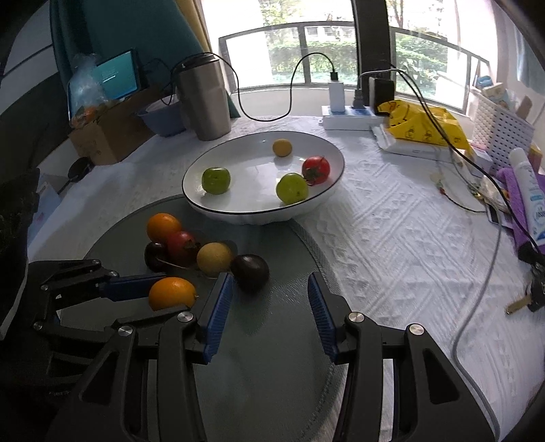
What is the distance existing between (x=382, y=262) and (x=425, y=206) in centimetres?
9.3

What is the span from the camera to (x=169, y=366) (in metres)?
0.05

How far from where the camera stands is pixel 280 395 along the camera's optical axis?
0.09 metres

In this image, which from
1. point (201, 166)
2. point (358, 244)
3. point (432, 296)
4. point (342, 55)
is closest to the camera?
point (432, 296)

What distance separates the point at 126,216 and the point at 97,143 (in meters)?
0.31

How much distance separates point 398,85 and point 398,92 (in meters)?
0.08

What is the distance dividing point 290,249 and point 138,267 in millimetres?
151

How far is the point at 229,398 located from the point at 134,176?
38.1 cm

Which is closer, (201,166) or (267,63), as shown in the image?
(201,166)

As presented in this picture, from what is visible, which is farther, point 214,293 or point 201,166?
point 201,166

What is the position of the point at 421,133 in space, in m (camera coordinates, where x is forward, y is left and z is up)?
(0.211, -0.208, 0.122)

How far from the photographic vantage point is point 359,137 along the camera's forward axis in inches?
11.59

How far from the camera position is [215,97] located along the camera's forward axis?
0.31m

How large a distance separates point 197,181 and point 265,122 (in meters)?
0.24

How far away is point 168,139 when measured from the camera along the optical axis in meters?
0.43

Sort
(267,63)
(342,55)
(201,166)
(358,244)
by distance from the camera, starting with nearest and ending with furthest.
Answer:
(358,244) → (201,166) → (342,55) → (267,63)

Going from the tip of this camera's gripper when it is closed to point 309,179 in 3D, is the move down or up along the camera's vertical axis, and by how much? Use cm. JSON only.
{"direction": "up", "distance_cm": 7.9}

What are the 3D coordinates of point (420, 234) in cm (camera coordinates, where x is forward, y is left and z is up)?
(15.4, -13.8, -1.1)

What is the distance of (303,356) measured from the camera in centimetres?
11.0

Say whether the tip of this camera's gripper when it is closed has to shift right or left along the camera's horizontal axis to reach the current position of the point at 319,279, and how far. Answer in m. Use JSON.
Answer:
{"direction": "right", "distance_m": 0.026}

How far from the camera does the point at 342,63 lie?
1333mm

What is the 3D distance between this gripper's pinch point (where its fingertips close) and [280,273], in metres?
0.03

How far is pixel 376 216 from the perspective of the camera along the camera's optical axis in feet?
0.59

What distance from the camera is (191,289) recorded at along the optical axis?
5.43 inches

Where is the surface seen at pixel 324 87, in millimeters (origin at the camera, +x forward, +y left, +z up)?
(1522, -486, 1183)

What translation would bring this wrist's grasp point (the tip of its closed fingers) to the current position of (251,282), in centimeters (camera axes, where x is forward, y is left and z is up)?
(0.6, 1.2, -0.4)
